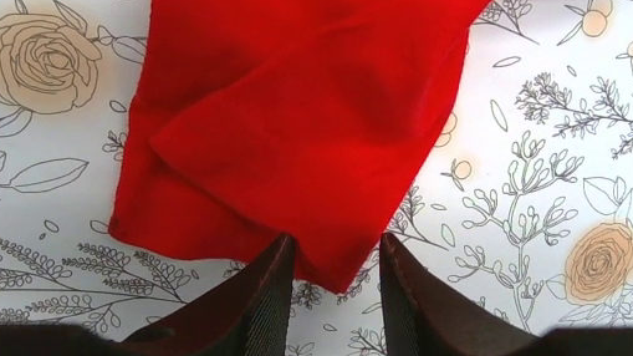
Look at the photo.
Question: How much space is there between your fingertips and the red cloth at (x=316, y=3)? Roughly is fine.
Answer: About 71 mm

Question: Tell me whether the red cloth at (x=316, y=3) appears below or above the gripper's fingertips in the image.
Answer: Above

